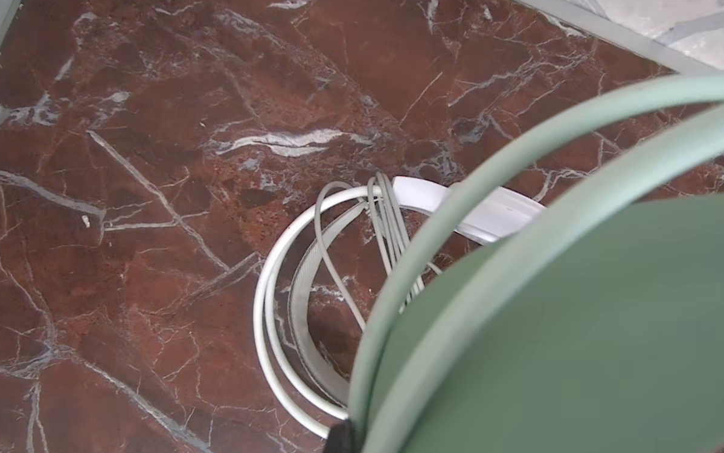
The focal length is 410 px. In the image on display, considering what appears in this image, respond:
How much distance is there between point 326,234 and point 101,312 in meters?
0.172

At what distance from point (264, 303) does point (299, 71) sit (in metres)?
0.177

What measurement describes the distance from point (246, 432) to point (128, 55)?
28.3 centimetres

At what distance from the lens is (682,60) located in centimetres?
40.7

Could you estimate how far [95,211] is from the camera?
0.988 feet

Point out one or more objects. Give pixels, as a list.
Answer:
- headband (290, 297)

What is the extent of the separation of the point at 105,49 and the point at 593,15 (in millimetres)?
438

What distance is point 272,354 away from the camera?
0.312 meters

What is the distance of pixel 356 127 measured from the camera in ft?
1.106

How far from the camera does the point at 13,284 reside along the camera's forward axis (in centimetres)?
28.9

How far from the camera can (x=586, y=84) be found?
1.232 feet

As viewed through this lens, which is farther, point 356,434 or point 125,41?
point 125,41

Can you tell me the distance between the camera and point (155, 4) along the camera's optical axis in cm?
32.1

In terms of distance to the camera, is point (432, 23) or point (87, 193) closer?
point (87, 193)

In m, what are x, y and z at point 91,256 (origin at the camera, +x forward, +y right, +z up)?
(0.298, -0.197, -0.020)

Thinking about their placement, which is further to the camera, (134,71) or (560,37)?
(560,37)

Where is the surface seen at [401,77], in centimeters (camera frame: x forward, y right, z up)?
(34.8, 3.4, 12.0)

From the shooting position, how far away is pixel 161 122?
1.029 ft
